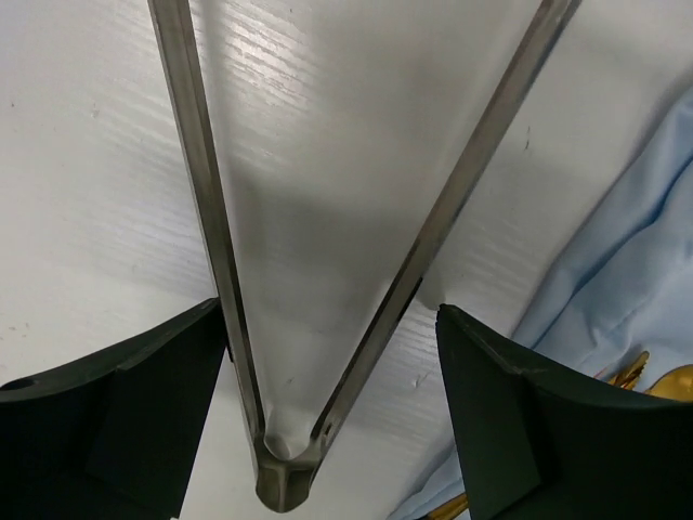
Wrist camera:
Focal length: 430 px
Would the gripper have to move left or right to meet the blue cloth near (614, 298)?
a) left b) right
b)
